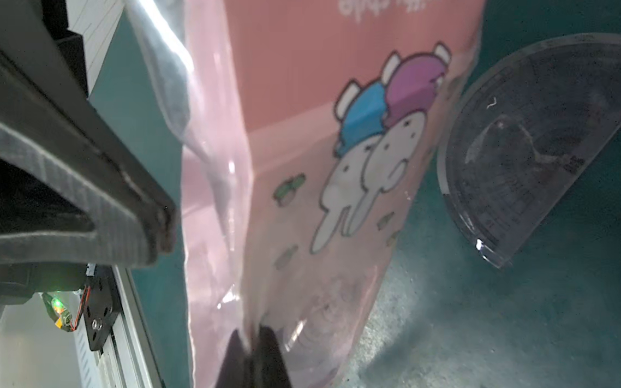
what depth is the point at column 584, row 314 at
No need to be exact.
Answer:
17 centimeters
Say the depth of the point at column 489, row 184. No need to be exact.
Answer:
19 centimeters
Along the viewing direction, how far away is the point at column 70, row 356? No need to be exact.
Answer:
46 centimeters
Going by depth from the camera, is the point at column 240, row 355 the nearer one relative to the point at column 571, row 135?
Answer:
yes
Work out how far the point at column 584, row 314 is from the point at column 487, row 106. No need to be exact.
Answer:
9 centimeters
What distance separates the point at column 571, row 135 from the point at column 489, row 184? No need to be exact.
Answer:
3 centimeters
